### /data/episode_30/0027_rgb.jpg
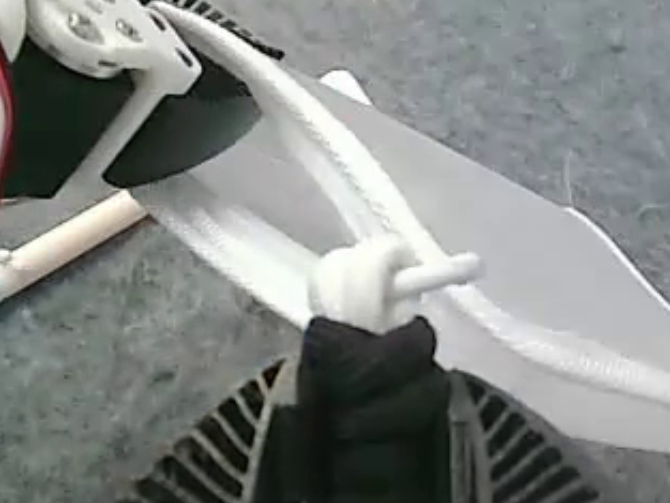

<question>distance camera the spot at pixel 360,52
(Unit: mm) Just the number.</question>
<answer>451</answer>
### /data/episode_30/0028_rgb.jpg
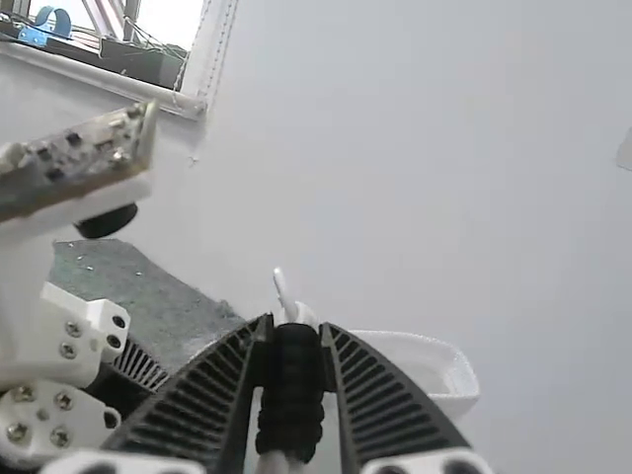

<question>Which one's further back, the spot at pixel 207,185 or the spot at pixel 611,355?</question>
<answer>spot at pixel 207,185</answer>
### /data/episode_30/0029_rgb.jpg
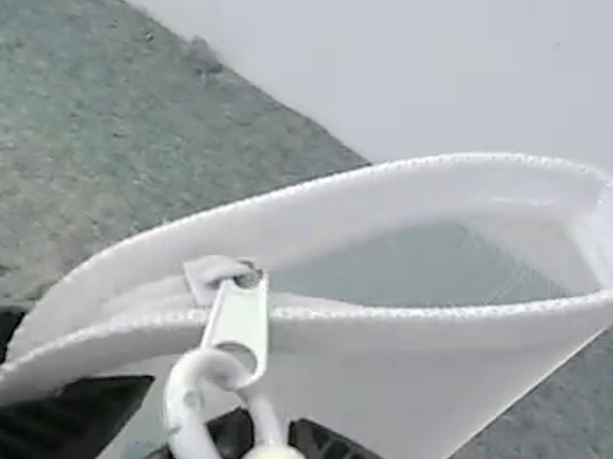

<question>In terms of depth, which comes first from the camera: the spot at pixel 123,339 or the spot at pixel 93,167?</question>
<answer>spot at pixel 123,339</answer>
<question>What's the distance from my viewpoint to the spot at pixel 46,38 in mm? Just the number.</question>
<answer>509</answer>
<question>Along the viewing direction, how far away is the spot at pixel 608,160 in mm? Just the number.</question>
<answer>434</answer>
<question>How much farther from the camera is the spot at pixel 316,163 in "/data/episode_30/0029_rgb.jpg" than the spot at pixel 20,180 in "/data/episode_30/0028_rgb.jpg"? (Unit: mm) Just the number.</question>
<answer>399</answer>
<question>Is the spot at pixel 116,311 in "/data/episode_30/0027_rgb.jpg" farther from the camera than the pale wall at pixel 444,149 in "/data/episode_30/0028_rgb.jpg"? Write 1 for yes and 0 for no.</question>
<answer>0</answer>
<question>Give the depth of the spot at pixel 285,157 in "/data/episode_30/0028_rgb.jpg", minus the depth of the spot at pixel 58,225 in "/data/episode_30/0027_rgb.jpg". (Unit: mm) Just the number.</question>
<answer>210</answer>
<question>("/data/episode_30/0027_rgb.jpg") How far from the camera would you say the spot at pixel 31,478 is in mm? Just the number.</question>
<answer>306</answer>
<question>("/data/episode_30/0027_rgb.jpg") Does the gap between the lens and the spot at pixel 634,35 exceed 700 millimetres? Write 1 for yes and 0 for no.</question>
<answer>0</answer>
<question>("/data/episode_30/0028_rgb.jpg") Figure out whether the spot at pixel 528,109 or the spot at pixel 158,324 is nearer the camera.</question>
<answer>spot at pixel 528,109</answer>
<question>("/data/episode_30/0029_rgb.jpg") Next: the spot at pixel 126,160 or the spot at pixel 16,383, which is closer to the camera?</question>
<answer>spot at pixel 16,383</answer>
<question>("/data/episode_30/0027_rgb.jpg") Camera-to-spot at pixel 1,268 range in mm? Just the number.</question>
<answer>338</answer>
